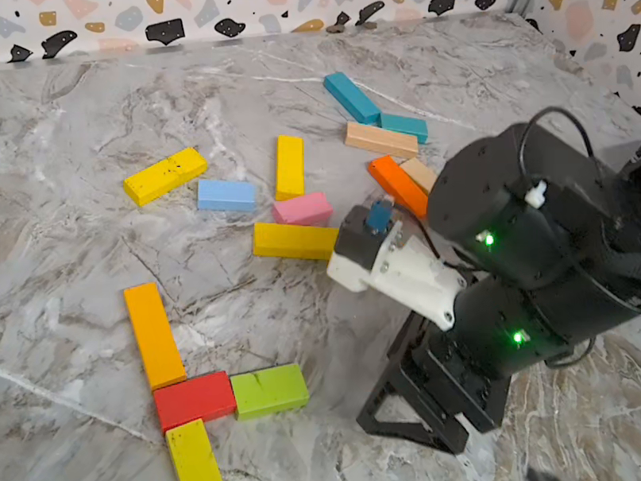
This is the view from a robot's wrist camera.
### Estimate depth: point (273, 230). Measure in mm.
534

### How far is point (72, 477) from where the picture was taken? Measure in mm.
377

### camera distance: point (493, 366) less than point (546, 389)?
Yes.

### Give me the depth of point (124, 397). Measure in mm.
419

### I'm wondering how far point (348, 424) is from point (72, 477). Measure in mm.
214

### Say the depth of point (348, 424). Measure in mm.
453

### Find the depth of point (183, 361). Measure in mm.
449

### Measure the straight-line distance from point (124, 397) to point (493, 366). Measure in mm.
274

